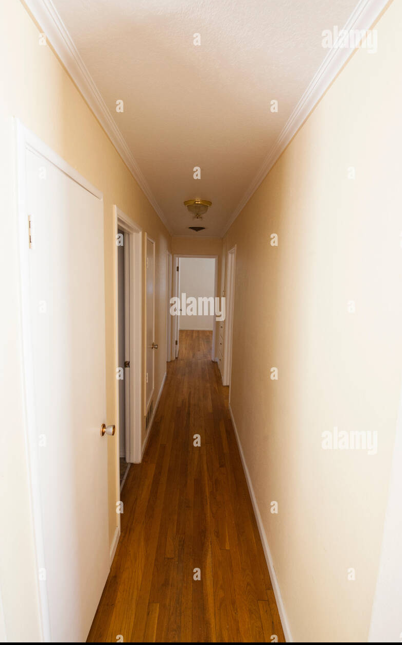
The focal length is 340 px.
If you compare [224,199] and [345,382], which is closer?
[345,382]

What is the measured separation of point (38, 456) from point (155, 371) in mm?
3303

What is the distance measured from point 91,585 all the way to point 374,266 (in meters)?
1.83

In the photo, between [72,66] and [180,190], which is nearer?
[72,66]

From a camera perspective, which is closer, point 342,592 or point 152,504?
point 342,592

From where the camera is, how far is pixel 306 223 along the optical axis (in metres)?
1.54

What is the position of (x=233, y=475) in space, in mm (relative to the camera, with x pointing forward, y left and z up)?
(2983, -291, -1351)

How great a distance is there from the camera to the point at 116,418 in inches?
83.4

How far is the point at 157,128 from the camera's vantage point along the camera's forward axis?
5.92 ft

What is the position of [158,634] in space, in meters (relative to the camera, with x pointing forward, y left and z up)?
(1.58, 0.20, -1.49)

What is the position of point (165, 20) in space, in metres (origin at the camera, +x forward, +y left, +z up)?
(1.06, 0.11, 0.91)

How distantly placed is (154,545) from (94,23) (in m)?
2.58

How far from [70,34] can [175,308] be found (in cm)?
572

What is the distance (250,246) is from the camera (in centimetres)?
311

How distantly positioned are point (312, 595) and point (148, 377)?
2.70 meters

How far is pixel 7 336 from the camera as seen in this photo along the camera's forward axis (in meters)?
0.87

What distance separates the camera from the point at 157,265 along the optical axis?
4292 mm

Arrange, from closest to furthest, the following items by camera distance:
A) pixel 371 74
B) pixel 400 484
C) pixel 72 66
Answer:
pixel 400 484, pixel 371 74, pixel 72 66

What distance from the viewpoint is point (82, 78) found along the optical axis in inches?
51.8

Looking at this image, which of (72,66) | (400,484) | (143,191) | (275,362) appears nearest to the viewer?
(400,484)

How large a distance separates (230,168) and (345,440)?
203 centimetres

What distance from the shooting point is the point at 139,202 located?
284 centimetres

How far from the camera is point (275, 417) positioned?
1.97m
